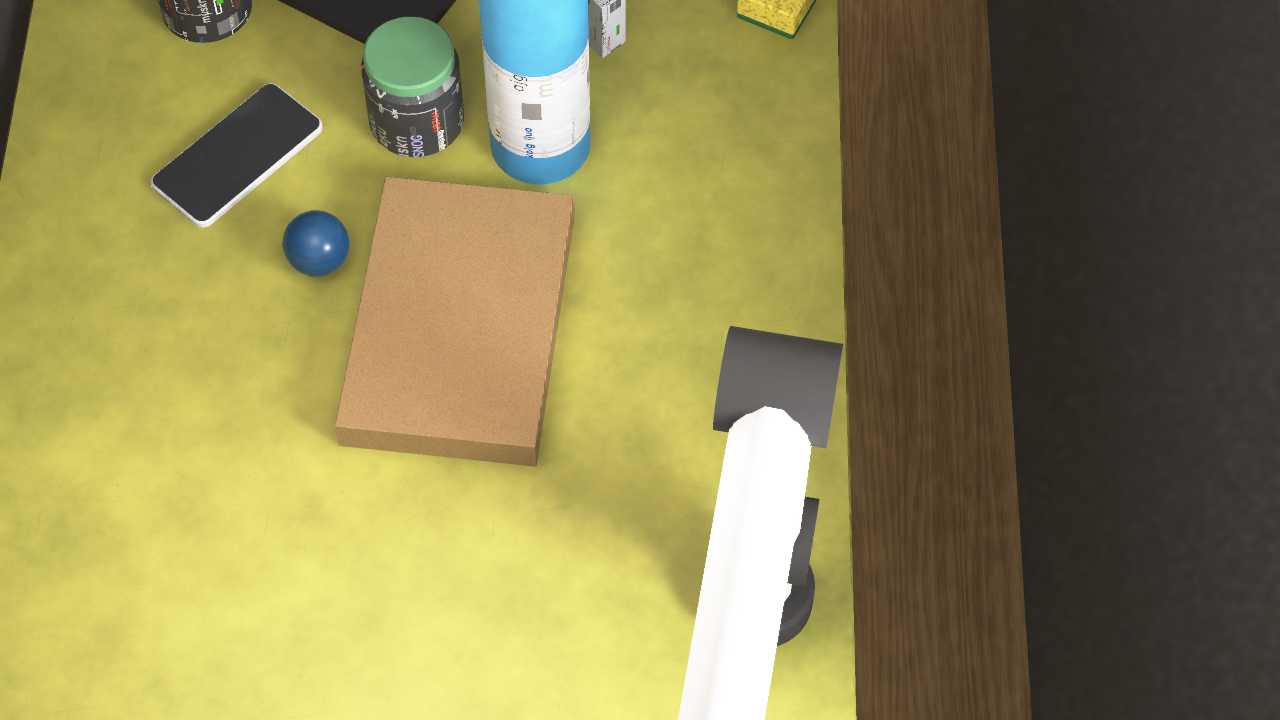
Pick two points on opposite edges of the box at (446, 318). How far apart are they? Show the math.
True size ~ 16.5 cm
Opposite edges: (359, 305), (555, 335)
Apparent size = sqrt((555 - 359)**2 + (335 - 305)**2) = 198 px
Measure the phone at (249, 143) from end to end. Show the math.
True size ~ 14.8 cm
Opposite edges: (174, 206), (299, 102)
Apparent size = sqrt((299 - 174)**2 + (206 - 102)**2) = 163 px
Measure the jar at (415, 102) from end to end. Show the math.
True size ~ 12.2 cm
Opposite edges: (402, 17), (423, 155)
Apparent size = sqrt((423 - 402)**2 + (155 - 17)**2) = 140 px
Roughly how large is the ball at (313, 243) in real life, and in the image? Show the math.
True size ~ 5.6 cm
Opposite edges: (282, 243), (349, 243)
Apparent size = 349 - 282 = 67 px
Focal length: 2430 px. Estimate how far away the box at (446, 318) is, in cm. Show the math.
Depth = focal length * true size / apparent size = 2430 * 16.5 / 198 = 202.5 cm
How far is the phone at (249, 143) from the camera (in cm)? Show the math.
Depth = focal length * true size / apparent size = 2430 * 14.8 / 163 = 220.6 cm
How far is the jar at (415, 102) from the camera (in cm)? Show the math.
Depth = focal length * true size / apparent size = 2430 * 12.2 / 140 = 211.8 cm
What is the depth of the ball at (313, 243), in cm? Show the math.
Depth = focal length * true size / apparent size = 2430 * 5.6 / 67 = 203.1 cm
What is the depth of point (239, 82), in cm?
216.7
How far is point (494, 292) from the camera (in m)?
2.018
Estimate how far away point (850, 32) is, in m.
3.166
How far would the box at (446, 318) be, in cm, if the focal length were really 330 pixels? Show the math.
Depth = focal length * true size / apparent size = 330 * 16.5 / 198 = 27.5 cm
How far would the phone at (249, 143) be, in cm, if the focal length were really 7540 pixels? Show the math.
Depth = focal length * true size / apparent size = 7540 * 14.8 / 163 = 684.6 cm
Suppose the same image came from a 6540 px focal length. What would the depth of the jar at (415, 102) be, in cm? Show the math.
Depth = focal length * true size / apparent size = 6540 * 12.2 / 140 = 569.9 cm
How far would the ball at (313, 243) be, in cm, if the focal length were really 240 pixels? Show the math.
Depth = focal length * true size / apparent size = 240 * 5.6 / 67 = 20.1 cm
